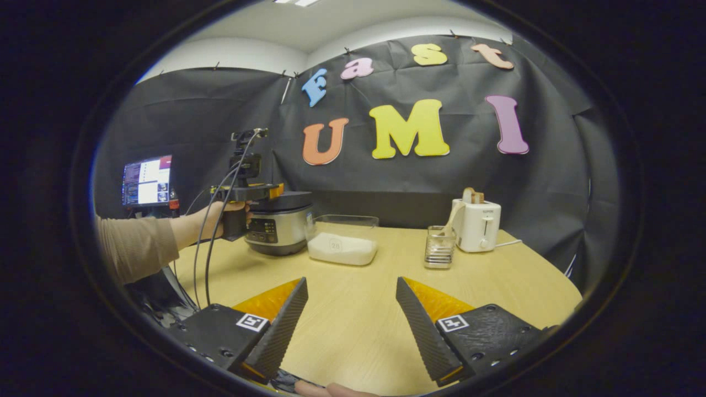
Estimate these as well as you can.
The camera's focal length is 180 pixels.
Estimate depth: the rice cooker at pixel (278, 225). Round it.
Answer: 20 in from the camera.
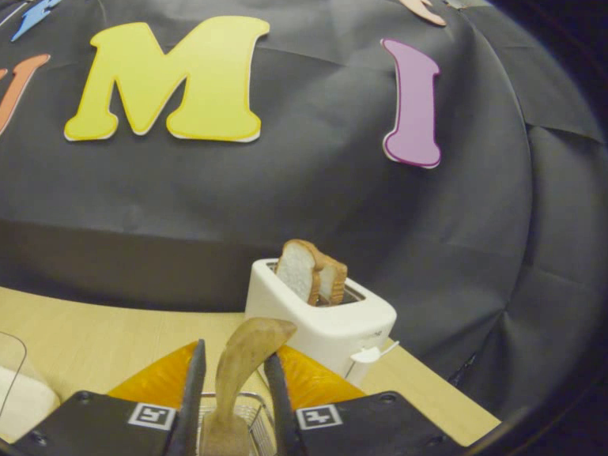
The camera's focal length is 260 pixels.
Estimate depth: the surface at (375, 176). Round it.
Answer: 18 in from the camera.
